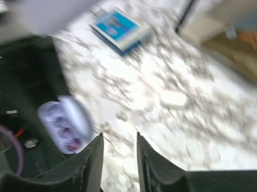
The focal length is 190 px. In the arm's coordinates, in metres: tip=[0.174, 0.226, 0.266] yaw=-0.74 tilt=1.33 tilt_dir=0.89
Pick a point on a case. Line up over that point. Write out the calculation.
Case: at (65, 123)
Spot straight below the gripper: (154, 179)
Offset right in the picture ≈ -0.067 m
Offset up in the picture ≈ 0.032 m
Picture right, in the arm's axes = (cos(yaw), sin(yaw)) = (cos(-0.74), sin(-0.74)) = (0.738, -0.674)
Picture up, in the arm's axes = (-sin(yaw), cos(yaw)) = (0.674, 0.738)
Move = offset right × picture right + offset up × picture up = -0.067 × (0.738, -0.674) + 0.032 × (0.674, 0.738) = (-0.028, 0.069) m
Target = tip + move = (0.174, 0.226) + (-0.028, 0.069) = (0.146, 0.295) m
Length of the move = √((-0.028)² + 0.069²) = 0.074 m
Lined up to begin with (within 0.02 m)? 0.074 ≥ 0.02, so no
